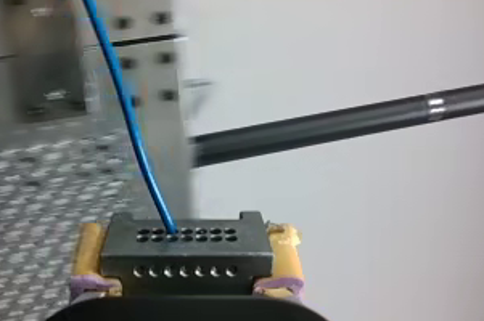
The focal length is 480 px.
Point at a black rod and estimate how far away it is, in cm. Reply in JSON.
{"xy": [356, 119], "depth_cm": 47.1}
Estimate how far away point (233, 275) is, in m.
0.11
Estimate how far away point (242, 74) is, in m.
0.44
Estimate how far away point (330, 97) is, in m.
0.47
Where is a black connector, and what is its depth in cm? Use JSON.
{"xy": [185, 262], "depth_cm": 11.1}
